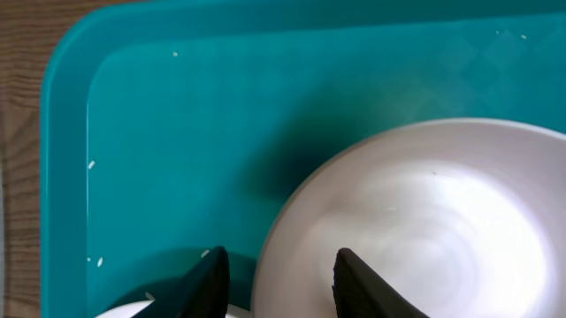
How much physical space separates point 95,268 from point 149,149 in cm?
7.7

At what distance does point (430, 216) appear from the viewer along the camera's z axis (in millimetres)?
120

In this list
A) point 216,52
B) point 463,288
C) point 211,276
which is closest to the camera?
point 211,276

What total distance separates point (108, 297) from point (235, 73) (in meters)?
0.145

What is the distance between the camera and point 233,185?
0.478ft

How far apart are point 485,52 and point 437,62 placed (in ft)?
0.061

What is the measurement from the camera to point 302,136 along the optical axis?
138mm

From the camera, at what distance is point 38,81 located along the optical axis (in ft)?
0.583

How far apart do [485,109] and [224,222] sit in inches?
5.13

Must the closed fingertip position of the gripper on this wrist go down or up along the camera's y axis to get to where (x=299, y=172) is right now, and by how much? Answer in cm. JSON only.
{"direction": "up", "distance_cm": 2.8}

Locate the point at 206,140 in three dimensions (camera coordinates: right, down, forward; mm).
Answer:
(-38, -9, 149)

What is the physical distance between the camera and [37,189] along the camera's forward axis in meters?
0.178

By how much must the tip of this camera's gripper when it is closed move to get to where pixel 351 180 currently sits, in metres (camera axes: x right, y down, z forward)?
(0.031, -0.025, 0.031)

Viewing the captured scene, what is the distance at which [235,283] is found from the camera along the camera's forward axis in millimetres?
145

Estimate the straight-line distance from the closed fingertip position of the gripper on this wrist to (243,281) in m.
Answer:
0.060

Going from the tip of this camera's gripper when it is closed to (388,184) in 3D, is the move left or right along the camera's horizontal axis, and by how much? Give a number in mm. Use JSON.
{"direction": "right", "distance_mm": 46}

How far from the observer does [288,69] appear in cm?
13.9

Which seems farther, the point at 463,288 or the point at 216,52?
the point at 216,52

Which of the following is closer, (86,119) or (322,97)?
(322,97)

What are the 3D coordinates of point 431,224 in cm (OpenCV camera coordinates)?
(6.3, 2.8, 12.0)

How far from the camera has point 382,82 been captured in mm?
130

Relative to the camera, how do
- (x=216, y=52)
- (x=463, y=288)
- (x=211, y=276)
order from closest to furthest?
(x=211, y=276)
(x=463, y=288)
(x=216, y=52)

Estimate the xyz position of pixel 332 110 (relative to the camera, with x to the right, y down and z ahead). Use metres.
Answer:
(0.024, -0.022, 0.135)

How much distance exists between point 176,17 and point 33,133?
0.399ft

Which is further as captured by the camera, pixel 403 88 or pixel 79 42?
pixel 79 42

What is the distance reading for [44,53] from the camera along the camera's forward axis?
0.579ft

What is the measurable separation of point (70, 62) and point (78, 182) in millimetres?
66
